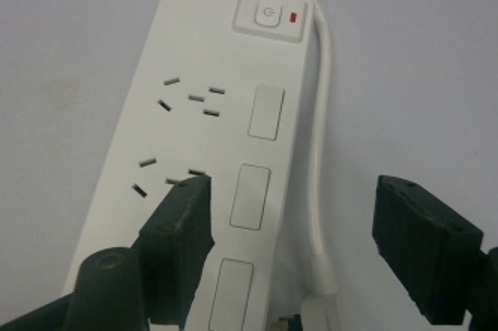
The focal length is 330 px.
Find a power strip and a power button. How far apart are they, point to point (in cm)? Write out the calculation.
Power strip: pixel (207, 123), depth ≈ 15.9 cm
Power button: pixel (269, 17), depth ≈ 17.6 cm
Offset in the image plane ≈ 6.8 cm
Depth offset = 17.6 - 15.9 = 1.7 cm
Total distance = sqrt(offset in the image plane^2 + depth offset^2) = sqrt(6.8^2 + 1.7^2) = 7.0 cm
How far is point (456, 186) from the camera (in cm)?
18.4
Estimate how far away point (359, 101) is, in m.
0.195
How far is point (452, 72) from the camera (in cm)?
20.5
